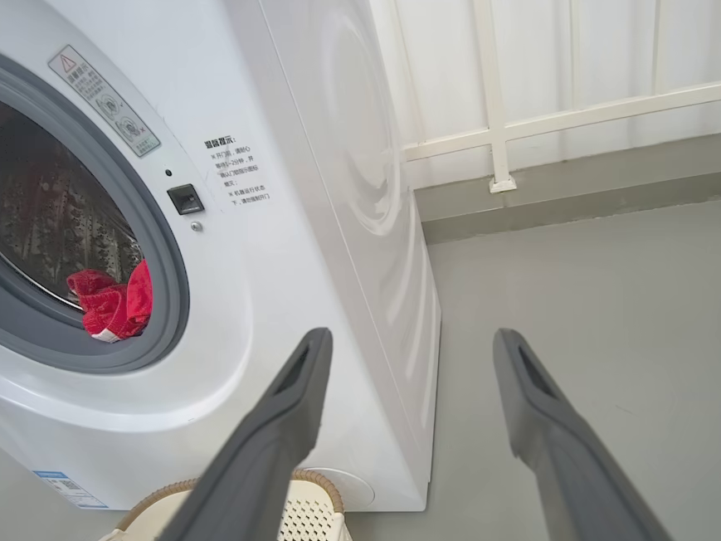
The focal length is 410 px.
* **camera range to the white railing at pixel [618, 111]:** 899 millimetres
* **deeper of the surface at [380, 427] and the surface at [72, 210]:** the surface at [72, 210]
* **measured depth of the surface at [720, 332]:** 573 millimetres
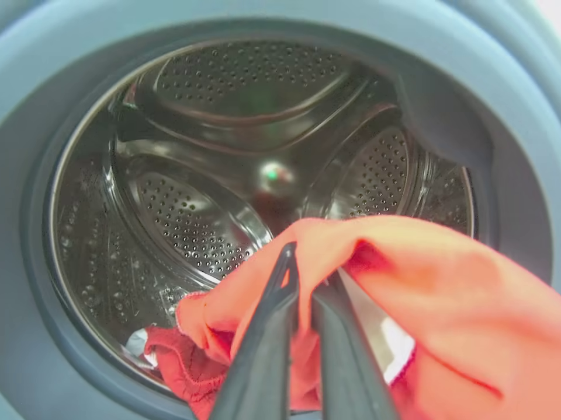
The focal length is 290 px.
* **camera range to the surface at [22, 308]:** 174 millimetres
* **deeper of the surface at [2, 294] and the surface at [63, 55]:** the surface at [2, 294]
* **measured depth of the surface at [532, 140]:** 87 millimetres
